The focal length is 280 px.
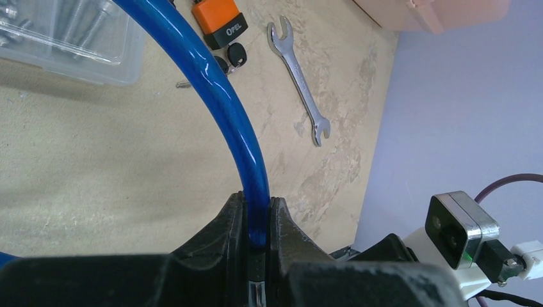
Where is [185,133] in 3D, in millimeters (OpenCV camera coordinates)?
(-91, -22, 276)

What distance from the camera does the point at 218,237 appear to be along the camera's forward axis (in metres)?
0.085

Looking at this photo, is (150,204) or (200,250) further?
(150,204)

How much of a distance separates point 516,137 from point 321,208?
0.446m

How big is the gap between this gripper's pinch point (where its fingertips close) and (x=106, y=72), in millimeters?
131

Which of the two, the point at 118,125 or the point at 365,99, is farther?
the point at 365,99

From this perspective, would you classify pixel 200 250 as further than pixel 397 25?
No

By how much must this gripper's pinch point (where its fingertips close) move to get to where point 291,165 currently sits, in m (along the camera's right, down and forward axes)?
(0.032, -0.009, 0.282)

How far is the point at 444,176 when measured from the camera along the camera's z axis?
64.9cm

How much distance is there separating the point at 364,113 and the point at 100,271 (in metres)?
0.626

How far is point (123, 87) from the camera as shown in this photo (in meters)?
0.225

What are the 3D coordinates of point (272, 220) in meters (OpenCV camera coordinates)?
(-0.001, 0.024, 0.102)

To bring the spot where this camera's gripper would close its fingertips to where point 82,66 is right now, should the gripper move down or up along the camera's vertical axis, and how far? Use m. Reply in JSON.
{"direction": "up", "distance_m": 0.078}

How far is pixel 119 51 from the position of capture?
0.588 ft

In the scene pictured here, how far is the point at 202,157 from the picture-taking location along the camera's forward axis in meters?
0.298

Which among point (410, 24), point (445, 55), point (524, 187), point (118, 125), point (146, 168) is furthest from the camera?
point (445, 55)

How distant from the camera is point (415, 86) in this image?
2.318ft

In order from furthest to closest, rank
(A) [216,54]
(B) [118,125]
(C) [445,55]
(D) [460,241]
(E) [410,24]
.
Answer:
(C) [445,55] > (E) [410,24] > (A) [216,54] > (B) [118,125] > (D) [460,241]

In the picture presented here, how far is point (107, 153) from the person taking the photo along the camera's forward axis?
224mm

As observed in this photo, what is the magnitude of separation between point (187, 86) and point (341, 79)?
1.058 ft

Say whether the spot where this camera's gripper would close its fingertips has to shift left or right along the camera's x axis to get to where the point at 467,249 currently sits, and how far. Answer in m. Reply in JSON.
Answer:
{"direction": "right", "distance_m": 0.134}

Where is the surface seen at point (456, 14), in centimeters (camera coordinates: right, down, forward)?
(30.3, -23.8, 45.6)

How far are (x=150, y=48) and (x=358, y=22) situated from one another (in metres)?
0.414

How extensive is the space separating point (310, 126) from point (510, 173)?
18.34 inches

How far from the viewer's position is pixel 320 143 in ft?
1.548

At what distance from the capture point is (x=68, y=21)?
0.185 m

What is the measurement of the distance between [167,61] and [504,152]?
0.683 metres
